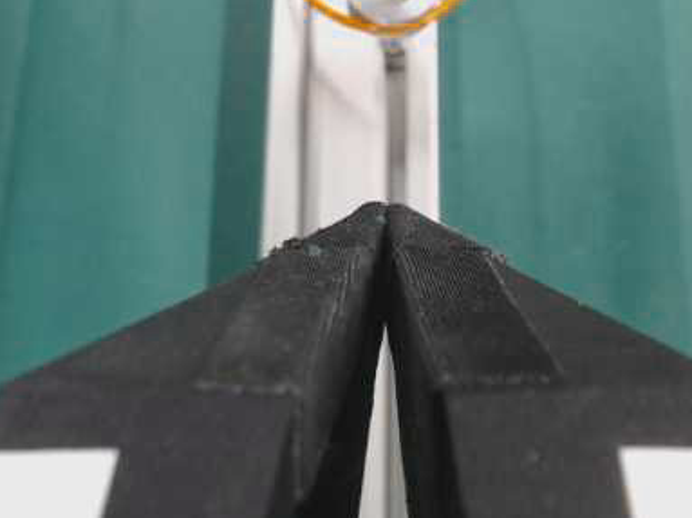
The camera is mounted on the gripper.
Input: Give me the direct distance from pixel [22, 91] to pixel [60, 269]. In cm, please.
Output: 7.7 centimeters
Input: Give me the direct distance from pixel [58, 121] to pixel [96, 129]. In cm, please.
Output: 1.5 centimeters
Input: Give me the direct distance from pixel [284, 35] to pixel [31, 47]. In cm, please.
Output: 10.0 centimeters
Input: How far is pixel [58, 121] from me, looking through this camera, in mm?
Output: 436 millimeters
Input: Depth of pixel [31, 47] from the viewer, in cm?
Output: 44.9 centimeters
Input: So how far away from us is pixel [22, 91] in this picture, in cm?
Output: 44.2 centimeters
